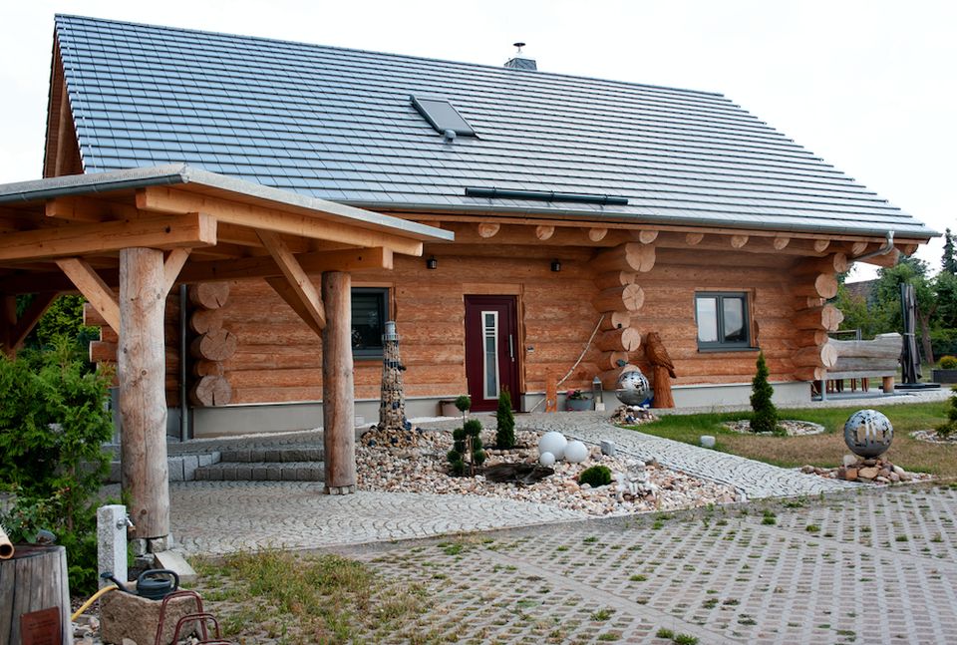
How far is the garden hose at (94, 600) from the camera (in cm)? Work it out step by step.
Opposite edges: (70, 618), (116, 584)
Real size ~ 29.2 cm
Apparent size = sqrt((116 - 70)**2 + (618 - 584)**2) = 57 px
Focal length ~ 880 px
Depth = focal length * real size / apparent size = 880 * 29.2 / 57 = 450.8 cm
